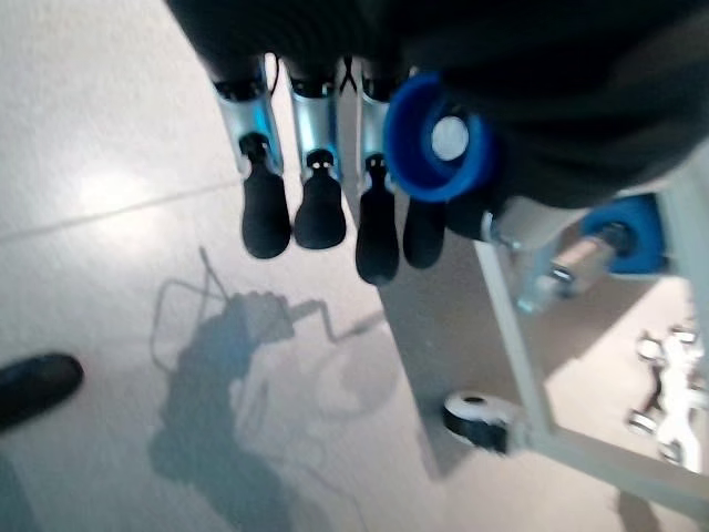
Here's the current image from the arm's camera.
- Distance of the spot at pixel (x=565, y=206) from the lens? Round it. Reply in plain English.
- The depth of the spot at pixel (x=565, y=206) is 8 cm.
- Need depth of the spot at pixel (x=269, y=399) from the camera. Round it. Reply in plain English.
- The camera sees the spot at pixel (x=269, y=399) at a depth of 54 cm.
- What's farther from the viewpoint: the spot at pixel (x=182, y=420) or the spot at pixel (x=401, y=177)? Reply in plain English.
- Measured from the camera, the farther of the spot at pixel (x=182, y=420) and the spot at pixel (x=401, y=177) is the spot at pixel (x=182, y=420).
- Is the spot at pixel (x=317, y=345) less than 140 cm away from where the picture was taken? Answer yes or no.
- yes
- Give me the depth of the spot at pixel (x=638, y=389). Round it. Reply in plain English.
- Seen from the camera, the spot at pixel (x=638, y=389) lies at a depth of 117 cm.
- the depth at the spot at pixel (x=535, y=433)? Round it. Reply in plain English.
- The picture puts the spot at pixel (x=535, y=433) at a depth of 57 cm.
